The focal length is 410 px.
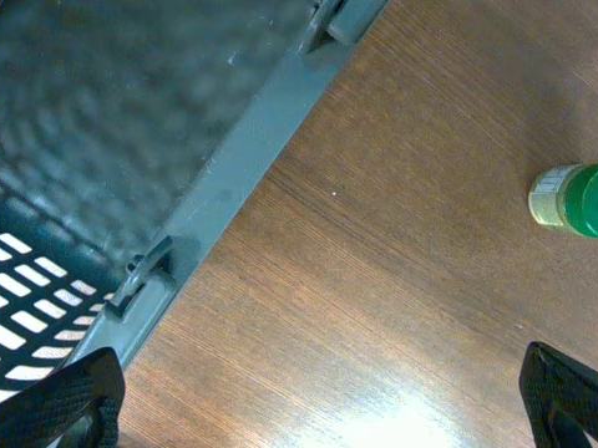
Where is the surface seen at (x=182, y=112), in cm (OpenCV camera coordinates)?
(-10.3, -9.9, 36.7)

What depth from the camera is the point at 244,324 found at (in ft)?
1.369

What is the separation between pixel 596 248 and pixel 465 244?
146mm

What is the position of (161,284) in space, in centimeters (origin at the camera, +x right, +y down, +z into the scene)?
(-7.4, 3.2, 22.2)

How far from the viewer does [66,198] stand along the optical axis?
0.375 m

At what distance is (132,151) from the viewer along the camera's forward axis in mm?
371

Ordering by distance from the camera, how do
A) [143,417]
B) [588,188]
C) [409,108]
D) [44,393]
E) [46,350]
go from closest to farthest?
[44,393] < [46,350] < [588,188] < [409,108] < [143,417]

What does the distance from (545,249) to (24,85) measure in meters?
0.523

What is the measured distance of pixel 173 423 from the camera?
0.427m

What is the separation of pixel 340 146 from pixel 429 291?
0.578 ft

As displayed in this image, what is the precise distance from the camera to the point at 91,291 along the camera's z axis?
36.3cm

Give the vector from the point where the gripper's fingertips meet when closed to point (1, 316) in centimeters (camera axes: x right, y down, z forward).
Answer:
(-20.2, 2.8, 18.5)

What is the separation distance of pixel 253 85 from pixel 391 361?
30.9 cm

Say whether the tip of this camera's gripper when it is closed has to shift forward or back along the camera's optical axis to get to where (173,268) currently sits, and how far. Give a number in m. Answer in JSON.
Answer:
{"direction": "forward", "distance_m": 0.136}

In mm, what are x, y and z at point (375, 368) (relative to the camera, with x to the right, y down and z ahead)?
(81, 153, 423)

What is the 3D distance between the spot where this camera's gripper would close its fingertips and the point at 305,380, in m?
0.353

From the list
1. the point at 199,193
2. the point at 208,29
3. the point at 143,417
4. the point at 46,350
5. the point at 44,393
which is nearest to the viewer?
the point at 44,393

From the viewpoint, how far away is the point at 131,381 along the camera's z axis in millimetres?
422

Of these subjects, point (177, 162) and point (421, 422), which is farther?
point (421, 422)

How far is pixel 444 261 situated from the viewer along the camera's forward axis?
1.351ft

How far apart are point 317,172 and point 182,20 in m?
0.180

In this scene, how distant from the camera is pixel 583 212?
32.4cm

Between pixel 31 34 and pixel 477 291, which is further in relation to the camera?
pixel 477 291

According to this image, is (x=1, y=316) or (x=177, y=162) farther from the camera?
(x=177, y=162)

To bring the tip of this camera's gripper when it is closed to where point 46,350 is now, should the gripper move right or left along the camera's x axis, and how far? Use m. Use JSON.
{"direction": "left", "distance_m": 0.171}

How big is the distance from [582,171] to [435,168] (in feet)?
0.422

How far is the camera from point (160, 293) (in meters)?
0.224
